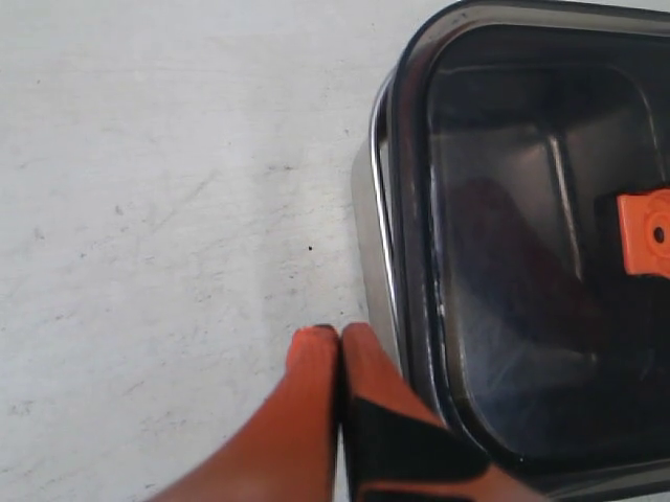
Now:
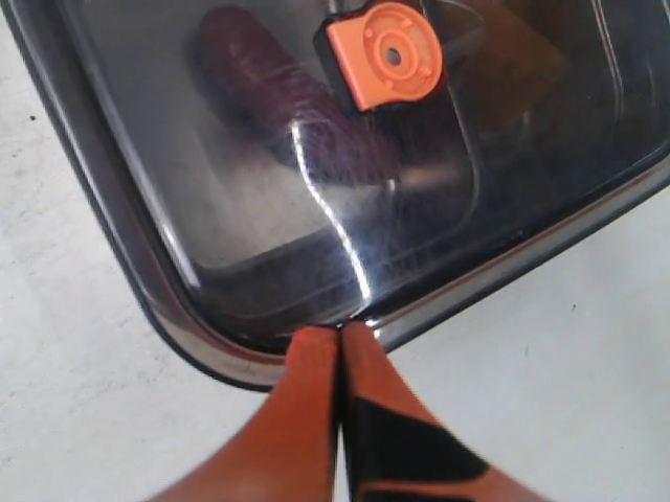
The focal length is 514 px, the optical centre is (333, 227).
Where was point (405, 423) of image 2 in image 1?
on the gripper
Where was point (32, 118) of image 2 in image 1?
[310, 248]
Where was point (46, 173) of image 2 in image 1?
[311, 295]
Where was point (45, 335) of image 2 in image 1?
hidden
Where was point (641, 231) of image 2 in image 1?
out of view
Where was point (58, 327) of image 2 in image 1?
hidden
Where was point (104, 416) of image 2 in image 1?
out of view
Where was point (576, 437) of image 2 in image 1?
out of view
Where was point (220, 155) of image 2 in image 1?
[447, 300]
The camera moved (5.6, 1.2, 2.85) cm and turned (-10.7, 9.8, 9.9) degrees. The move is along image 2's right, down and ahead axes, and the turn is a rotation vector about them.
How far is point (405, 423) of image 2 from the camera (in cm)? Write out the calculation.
Same point in image 1: it moves with the camera, so can't triangulate
Depth by eye ≈ 7.7 cm
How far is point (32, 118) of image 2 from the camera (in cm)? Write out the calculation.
Same point in image 1: (310, 248)
Lens distortion: small
Without the rotation = (310, 248) rotated by (10.7, -9.8, -9.9) degrees = (216, 163)
Shift in x = 216 − 32 = 184 px
Pixels from centre = 216 − 333 = -117 px
Depth = (focal length × move right − pixels from centre × move ahead) ÷ shift = (514 × 5.6 − (-117) × 2.85) ÷ 184 = (2878.4 − (-333.45)) ÷ 184 = 3211.85 ÷ 184 = 17.5 cm
